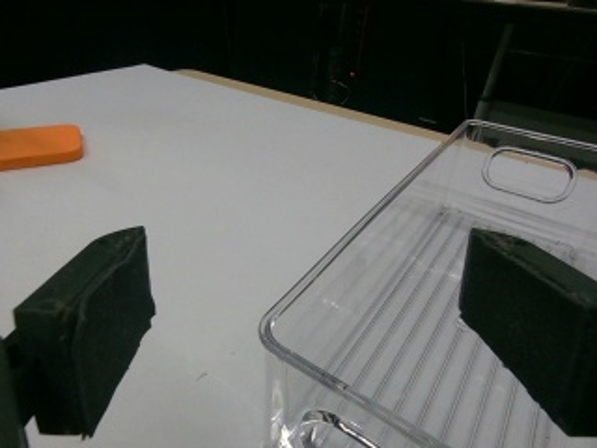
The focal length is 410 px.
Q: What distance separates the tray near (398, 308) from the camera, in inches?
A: ~9 in
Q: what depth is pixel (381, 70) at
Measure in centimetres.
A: ~198 cm
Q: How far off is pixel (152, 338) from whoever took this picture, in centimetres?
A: ~20 cm
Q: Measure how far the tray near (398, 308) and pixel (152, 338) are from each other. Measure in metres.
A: ~0.14 m
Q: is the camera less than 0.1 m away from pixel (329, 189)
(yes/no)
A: No
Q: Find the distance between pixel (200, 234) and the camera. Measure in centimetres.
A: ~28 cm
